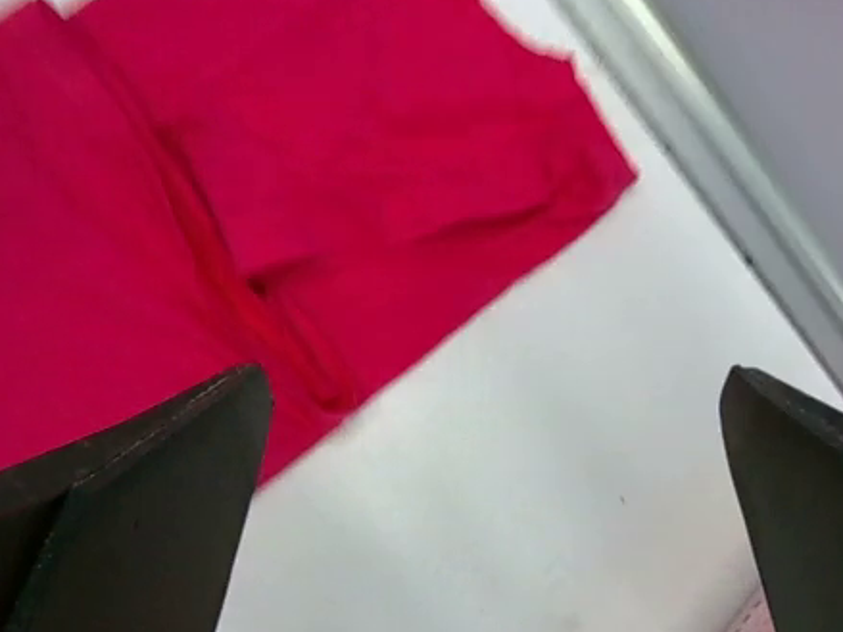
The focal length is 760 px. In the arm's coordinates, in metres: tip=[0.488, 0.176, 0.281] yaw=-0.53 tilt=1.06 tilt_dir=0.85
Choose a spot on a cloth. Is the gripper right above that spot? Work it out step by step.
Cloth: at (283, 154)
Where the gripper would land: (342, 401)
Gap right in the image ≈ -0.037 m
Gap up in the image ≈ 0.128 m
Image right, in the arm's axes = (cos(yaw), sin(yaw)) = (cos(-0.53), sin(-0.53)) = (0.863, -0.506)
Image up, in the arm's axes = (-sin(yaw), cos(yaw)) = (0.506, 0.863)
Move = gap right × image right + gap up × image up = -0.037 × (0.863, -0.506) + 0.128 × (0.506, 0.863) = (0.033, 0.129) m
New position = tip + move = (0.488, 0.176) + (0.033, 0.129) = (0.521, 0.305) m
Length of the move = √(0.033² + 0.129²) = 0.133 m
Lined up (within 0.02 m)? 0.133 ≥ 0.02, so no
